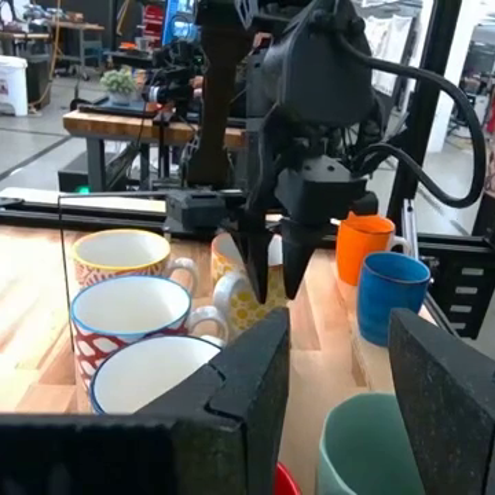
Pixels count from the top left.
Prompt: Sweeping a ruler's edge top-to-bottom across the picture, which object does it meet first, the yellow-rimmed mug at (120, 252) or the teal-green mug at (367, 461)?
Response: the yellow-rimmed mug

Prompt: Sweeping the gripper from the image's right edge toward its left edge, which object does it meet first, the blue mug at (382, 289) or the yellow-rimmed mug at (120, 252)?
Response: the blue mug

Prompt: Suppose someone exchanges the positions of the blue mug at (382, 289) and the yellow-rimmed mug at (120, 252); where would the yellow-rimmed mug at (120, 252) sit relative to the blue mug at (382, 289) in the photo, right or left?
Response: right

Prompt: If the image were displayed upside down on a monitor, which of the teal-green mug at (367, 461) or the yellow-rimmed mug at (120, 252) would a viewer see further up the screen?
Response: the teal-green mug

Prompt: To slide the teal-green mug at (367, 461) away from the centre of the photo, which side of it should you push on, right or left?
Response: left

